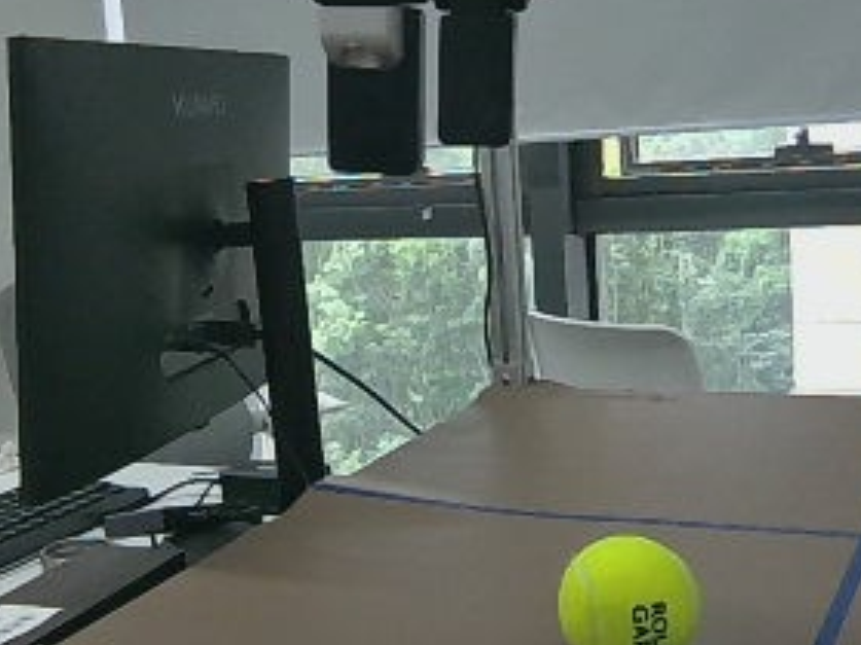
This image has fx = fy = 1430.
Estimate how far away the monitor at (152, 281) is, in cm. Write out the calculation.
True size: about 31.6 cm
Edge pixels: (148, 45), (156, 452)
Apparent size = sqrt((156 - 148)^2 + (452 - 45)^2) = 407 px
Depth = focal length * true size / apparent size = 1430 * 31.6 / 407 = 111.0 cm
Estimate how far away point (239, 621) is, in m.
0.821
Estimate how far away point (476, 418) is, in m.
1.289
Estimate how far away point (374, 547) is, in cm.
93.9
